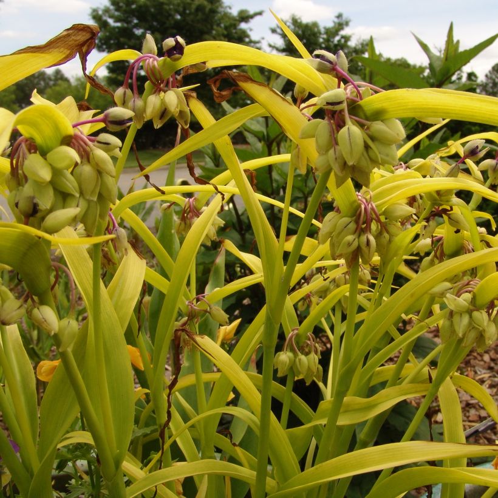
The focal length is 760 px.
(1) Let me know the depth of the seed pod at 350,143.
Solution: 21.7 cm
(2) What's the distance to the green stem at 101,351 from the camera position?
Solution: 26.5 cm
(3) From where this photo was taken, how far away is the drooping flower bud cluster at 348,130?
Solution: 21.8 cm
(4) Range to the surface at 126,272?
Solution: 31.1 cm
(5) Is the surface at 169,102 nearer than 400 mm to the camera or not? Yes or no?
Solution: yes
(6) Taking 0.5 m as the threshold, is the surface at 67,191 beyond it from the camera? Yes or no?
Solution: no
